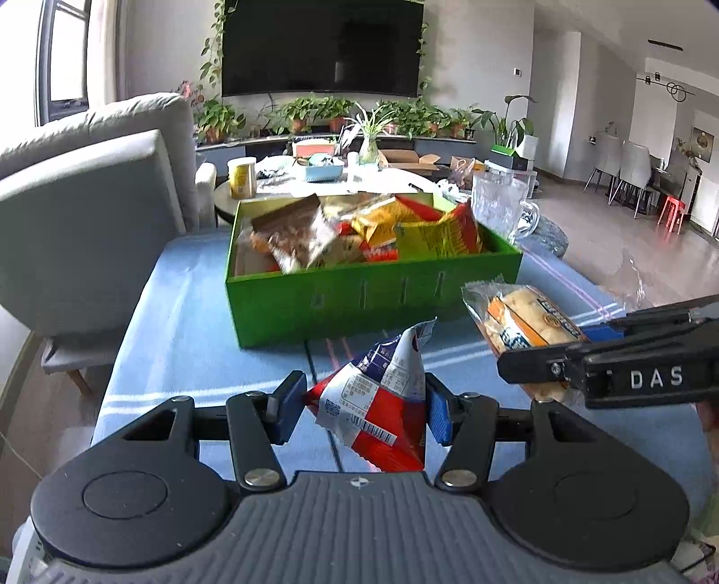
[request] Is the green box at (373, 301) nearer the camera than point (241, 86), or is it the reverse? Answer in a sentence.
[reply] Comparing the green box at (373, 301) and point (241, 86), the smaller distance from the camera belongs to the green box at (373, 301).
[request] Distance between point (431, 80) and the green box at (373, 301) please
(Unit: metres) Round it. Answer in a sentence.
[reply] Measured point to point, point (431, 80) and the green box at (373, 301) are 3.0 m apart.
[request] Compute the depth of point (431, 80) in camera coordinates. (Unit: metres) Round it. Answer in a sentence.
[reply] The depth of point (431, 80) is 2.5 m.
